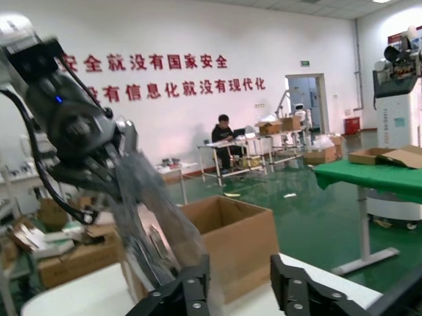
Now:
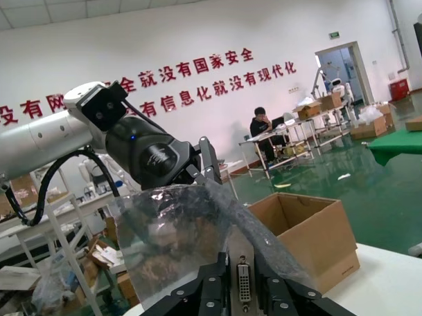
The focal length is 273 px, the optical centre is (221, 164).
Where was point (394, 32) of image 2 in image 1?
[356, 73]
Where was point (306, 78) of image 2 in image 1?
[273, 97]
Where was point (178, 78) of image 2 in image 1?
[149, 69]
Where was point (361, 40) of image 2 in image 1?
[327, 73]
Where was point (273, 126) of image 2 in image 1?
[233, 135]
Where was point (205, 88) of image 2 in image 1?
[174, 86]
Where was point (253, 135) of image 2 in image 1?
[213, 140]
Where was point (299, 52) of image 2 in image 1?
[271, 71]
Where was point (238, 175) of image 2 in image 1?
[191, 177]
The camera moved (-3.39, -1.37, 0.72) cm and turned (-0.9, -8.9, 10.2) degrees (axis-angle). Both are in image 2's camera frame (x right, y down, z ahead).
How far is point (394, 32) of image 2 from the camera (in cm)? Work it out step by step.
In image 1: (356, 73)
Lens distortion: small
With the camera's turn undone = (356, 73) rotated by (0.9, 8.9, -10.2) degrees = (393, 31)
Shift in x = 393 - 394 = -1 px, too small to triangulate
Depth by eye ≈ 651.0 cm
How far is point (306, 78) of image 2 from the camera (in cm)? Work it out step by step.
In image 1: (273, 97)
Lens distortion: small
With the camera's turn undone = (273, 97) rotated by (0.9, 8.9, -10.2) degrees = (305, 77)
Shift in x = 305 - 306 = -1 px, too small to triangulate
Depth by eye ≈ 592.3 cm
